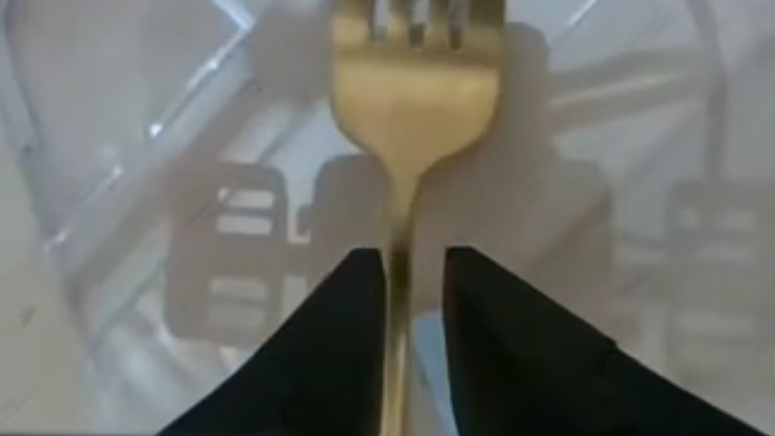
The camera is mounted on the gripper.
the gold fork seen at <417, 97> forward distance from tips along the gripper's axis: 0.015 m
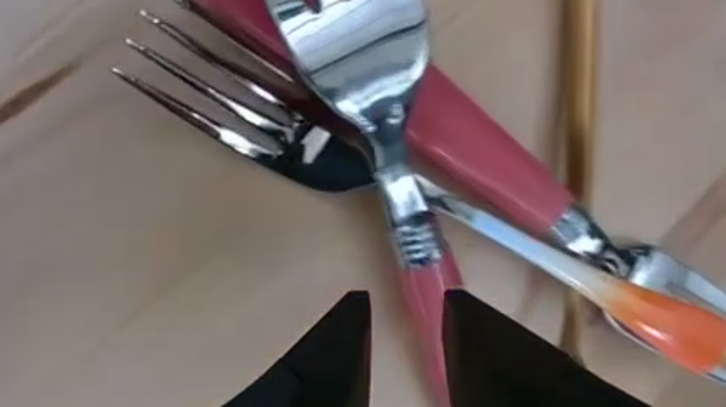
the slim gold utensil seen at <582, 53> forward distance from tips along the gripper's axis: 0.050 m
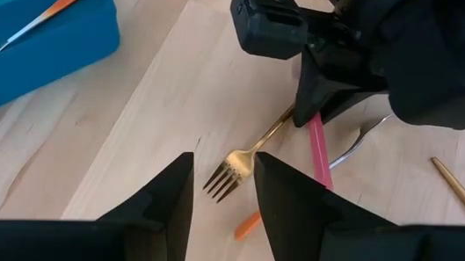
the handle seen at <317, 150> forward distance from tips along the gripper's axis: 0.104 m
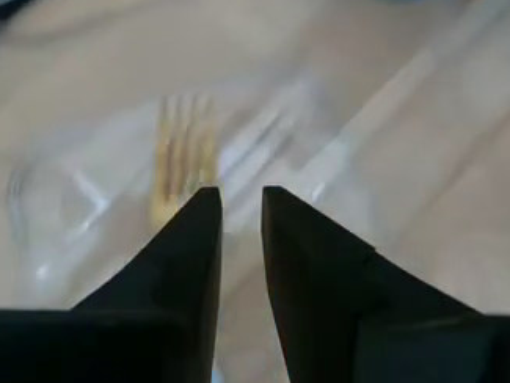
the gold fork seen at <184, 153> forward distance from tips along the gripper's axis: 0.103 m
